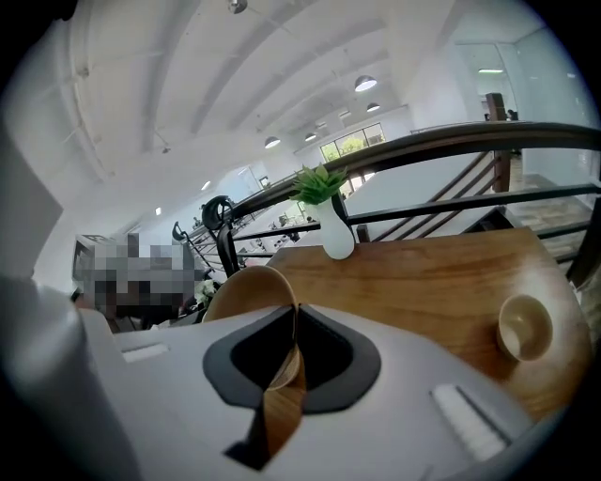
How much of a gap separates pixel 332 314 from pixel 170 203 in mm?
5235

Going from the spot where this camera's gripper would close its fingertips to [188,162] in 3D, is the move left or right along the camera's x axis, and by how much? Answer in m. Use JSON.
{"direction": "left", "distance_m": 3.327}

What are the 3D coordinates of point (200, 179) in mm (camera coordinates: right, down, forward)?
(-3171, -1838, 3969)

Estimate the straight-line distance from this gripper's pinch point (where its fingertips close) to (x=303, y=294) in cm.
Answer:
33.1

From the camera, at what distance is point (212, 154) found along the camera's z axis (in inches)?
154.10

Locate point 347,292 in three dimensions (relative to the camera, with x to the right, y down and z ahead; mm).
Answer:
(134, 150, 349)

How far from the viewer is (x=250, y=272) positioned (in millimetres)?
143

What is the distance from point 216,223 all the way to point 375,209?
198.9cm

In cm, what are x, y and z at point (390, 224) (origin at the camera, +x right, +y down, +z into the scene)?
(137.5, -17.6, 188.4)

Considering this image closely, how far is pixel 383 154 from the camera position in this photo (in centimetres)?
35.3

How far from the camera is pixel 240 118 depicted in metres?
3.780

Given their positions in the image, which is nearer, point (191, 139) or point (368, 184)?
point (368, 184)

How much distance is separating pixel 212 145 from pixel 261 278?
214.46 inches

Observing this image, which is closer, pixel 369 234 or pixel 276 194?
pixel 276 194

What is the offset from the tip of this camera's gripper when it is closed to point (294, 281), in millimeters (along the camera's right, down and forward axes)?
(-3, 106, 376)

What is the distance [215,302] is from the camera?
0.466 ft

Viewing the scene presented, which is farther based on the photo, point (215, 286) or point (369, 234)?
point (369, 234)

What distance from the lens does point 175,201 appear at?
3.536 metres

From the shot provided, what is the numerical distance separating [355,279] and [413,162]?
15.23 inches

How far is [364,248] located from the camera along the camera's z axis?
0.457 m

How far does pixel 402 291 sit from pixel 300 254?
0.420 metres

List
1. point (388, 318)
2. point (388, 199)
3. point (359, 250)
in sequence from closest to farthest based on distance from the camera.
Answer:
1. point (388, 318)
2. point (359, 250)
3. point (388, 199)

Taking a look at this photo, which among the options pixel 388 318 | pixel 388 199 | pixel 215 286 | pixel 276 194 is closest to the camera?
pixel 388 318

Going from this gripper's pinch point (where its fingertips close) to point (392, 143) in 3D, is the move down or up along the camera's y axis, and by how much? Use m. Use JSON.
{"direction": "up", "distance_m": 0.323}

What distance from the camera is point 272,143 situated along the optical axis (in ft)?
13.303

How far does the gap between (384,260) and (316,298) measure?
8.85 inches

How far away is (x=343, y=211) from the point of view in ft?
1.831
